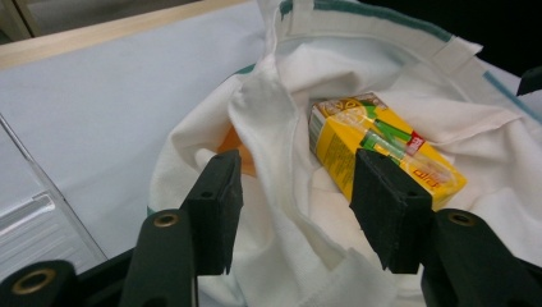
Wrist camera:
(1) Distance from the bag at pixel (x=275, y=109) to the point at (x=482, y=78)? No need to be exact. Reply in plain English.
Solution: I get 247 mm.
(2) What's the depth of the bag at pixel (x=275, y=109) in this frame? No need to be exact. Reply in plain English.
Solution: 139 mm, roughly.
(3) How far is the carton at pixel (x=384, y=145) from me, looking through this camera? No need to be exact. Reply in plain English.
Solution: Close to 202 mm.
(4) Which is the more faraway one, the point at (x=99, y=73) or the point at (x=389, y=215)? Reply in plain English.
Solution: The point at (x=99, y=73), I'd say.
